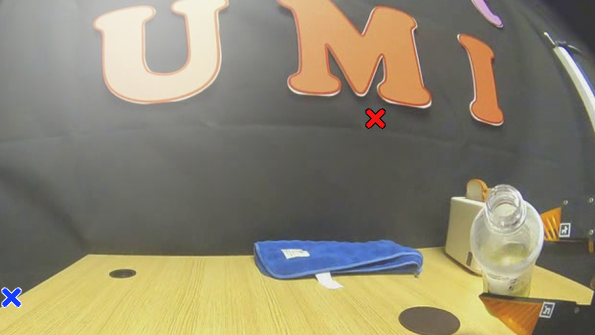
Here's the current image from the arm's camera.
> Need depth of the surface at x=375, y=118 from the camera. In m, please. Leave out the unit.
0.692
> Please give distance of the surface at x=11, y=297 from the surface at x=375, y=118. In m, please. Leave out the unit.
1.023
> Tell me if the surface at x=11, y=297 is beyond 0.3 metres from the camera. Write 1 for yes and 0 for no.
1
